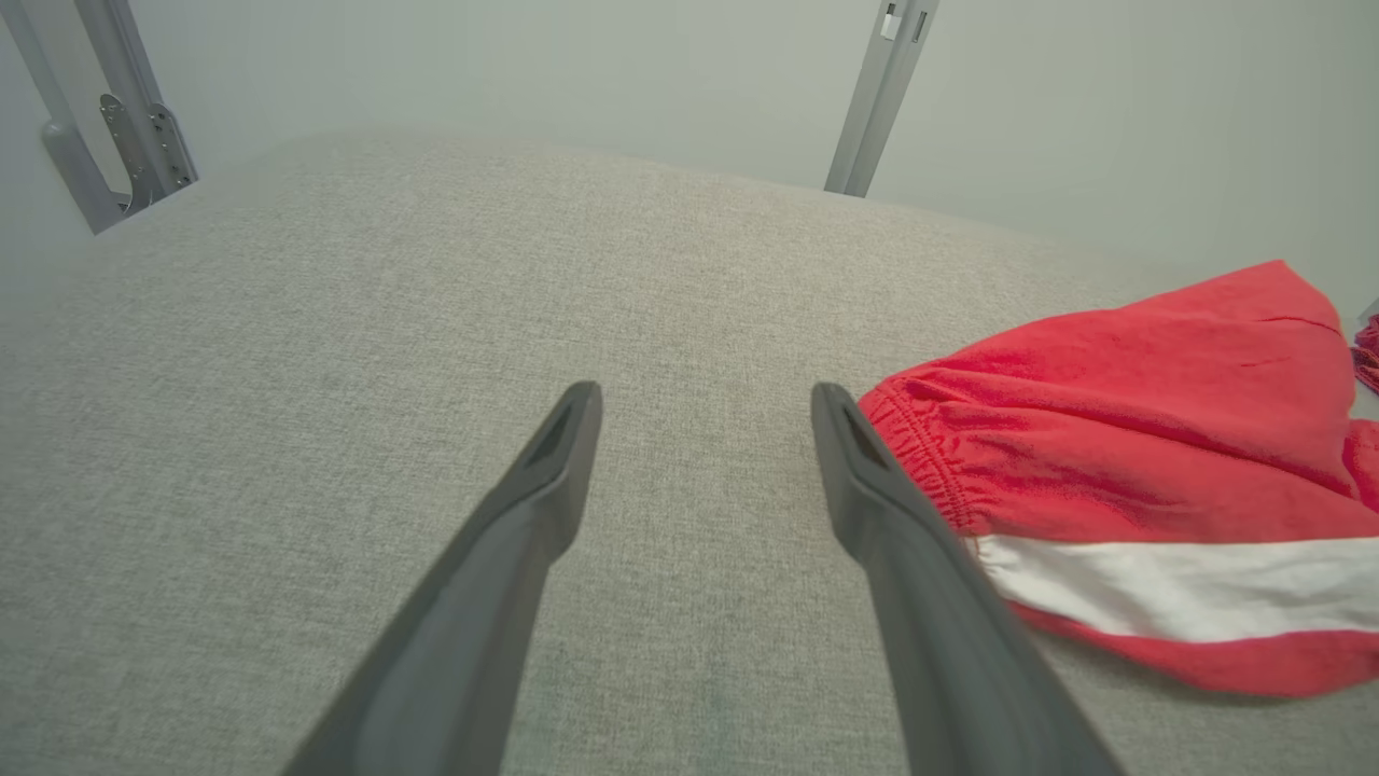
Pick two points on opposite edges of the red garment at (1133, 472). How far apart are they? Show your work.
True size: about 13.4 cm
Edges: (1093, 311), (1186, 680)
Size in the image = sqrt((1186 - 1093)^2 + (680 - 311)^2) = 381 px
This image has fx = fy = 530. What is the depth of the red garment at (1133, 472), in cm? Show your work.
Distance from the camera = focal length * true size / size in the image = 530 * 13.4 / 381 = 18.6 cm
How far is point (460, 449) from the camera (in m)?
0.195
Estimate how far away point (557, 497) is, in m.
0.083
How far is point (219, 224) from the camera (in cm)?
28.8
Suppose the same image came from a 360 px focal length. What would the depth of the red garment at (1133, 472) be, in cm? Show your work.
Distance from the camera = focal length * true size / size in the image = 360 * 13.4 / 381 = 12.7 cm
